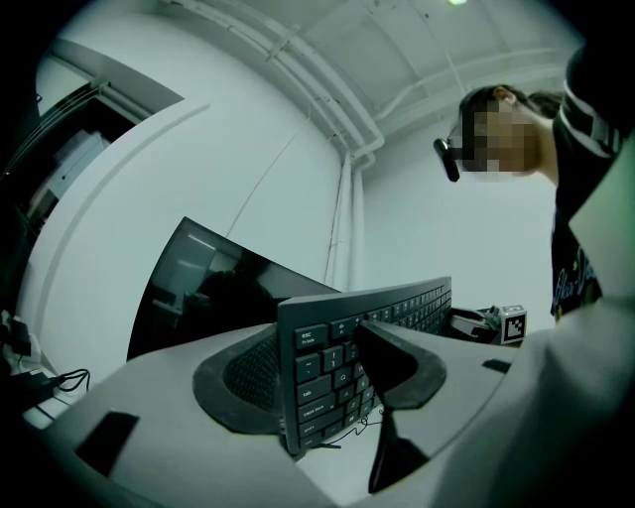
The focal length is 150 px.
Let me know the depth of the keyboard. Measure in centimeters. 8.7 cm.
